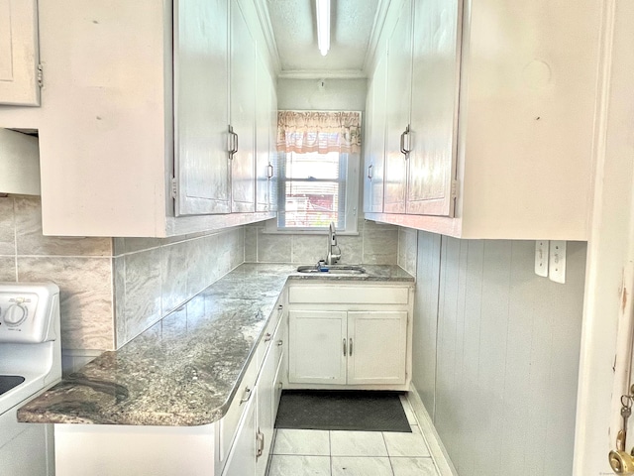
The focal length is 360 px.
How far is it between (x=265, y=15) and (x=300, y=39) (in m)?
0.43

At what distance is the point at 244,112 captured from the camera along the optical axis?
177cm

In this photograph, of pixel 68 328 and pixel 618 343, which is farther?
pixel 68 328

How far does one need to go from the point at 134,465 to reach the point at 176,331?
0.56 m

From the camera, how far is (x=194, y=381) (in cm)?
101

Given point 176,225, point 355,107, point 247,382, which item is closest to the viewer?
point 176,225

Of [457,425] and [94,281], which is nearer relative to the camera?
[94,281]

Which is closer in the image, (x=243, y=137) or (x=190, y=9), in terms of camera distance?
(x=190, y=9)

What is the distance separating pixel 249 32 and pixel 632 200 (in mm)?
1793

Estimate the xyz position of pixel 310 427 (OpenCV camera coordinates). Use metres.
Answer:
(-0.04, 1.20, 2.27)

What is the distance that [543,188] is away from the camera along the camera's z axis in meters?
0.89

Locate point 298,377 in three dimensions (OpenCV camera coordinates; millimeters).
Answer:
(-135, 1025, 2635)

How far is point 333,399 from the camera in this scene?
8.66 ft

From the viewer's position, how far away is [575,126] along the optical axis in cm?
86

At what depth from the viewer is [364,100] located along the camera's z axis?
316cm

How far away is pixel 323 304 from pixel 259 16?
1.90m

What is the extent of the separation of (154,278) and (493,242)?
1.37m

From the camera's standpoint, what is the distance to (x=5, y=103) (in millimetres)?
882

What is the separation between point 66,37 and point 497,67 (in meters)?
1.07

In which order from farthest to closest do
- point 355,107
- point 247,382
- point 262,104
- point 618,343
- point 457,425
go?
point 355,107, point 262,104, point 457,425, point 247,382, point 618,343

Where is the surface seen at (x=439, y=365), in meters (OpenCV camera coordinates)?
(0.69, 0.72, 2.02)

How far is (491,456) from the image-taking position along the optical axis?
1.38 meters

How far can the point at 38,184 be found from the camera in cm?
105
